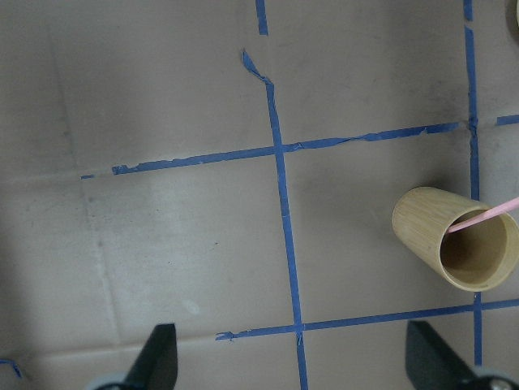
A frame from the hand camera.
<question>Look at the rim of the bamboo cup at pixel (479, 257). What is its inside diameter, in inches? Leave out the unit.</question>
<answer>2.9</answer>
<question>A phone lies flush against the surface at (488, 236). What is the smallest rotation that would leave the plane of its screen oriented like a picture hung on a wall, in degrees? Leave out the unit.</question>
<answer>1</answer>
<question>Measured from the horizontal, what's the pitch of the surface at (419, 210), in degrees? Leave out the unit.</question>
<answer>90</answer>
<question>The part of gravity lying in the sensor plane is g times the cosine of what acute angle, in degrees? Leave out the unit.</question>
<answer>79</answer>
